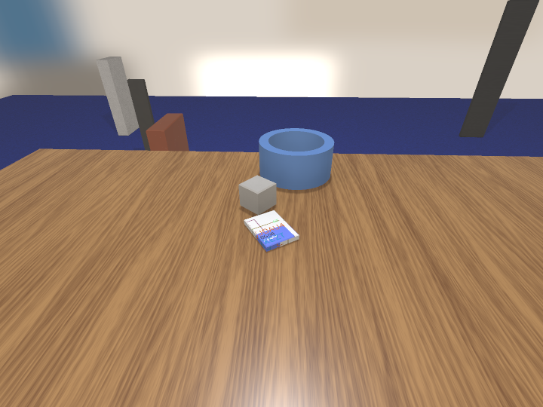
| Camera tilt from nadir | 57 degrees |
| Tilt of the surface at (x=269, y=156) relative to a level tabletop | 90 degrees |
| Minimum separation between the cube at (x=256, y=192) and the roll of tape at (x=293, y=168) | 32 millimetres |
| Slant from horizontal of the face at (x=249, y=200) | 90 degrees |
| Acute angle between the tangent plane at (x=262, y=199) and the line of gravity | 0 degrees |
